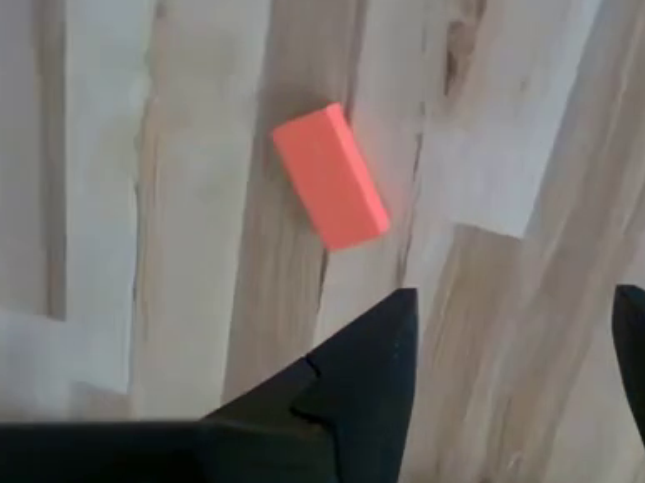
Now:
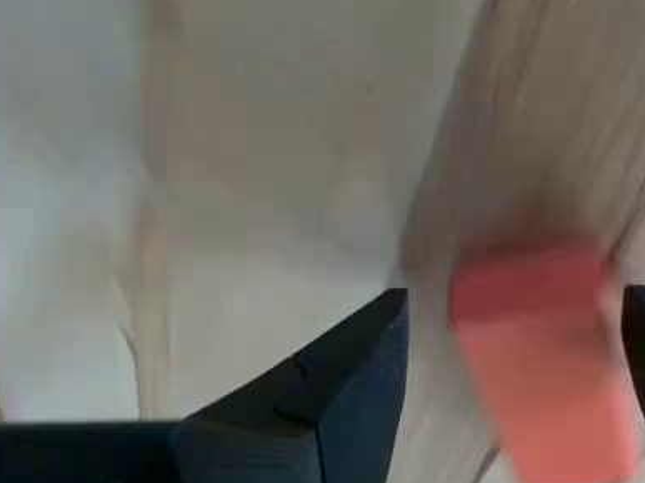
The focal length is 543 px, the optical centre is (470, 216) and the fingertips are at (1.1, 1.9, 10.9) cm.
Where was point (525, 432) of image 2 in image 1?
[324, 211]
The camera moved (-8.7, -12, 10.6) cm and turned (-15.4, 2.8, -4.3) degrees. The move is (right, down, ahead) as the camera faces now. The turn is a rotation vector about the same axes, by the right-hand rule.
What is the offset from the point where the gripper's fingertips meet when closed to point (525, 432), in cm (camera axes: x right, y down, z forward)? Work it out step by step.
Match in image 1: (324, 211)
Lens distortion: small
Without the rotation = (324, 211) rotated by (15.4, -2.8, 4.3) degrees = (295, 47)
Disparity in y = 47 − 432 = -385 px
Pixels from centre = 47 − 216 = -169 px
Depth = (focal length × move down − pixels from centre × move ahead) ÷ disparity = (543 × (-12) − (-169) × 10.6) ÷ (-385) = (-6516 − (-1791.4)) ÷ (-385) = -4724.6 ÷ (-385) = 12.3 cm
Right of the camera = (x − centre x) × depth ÷ focal length = (525 − 470) × 12.3 ÷ 543 = 1.2 cm
Down from the camera = (y − centre y) × depth ÷ focal length = (432 − 216) × 12.3 ÷ 543 = 4.9 cm
Offset = (right, down, depth) − fingertips = (1.2, 4.9, 12.3) − (1.1, 1.9, 10.9) = (0.1, 3.0, 1.4) cm
Is that point where the fingertips would close? no
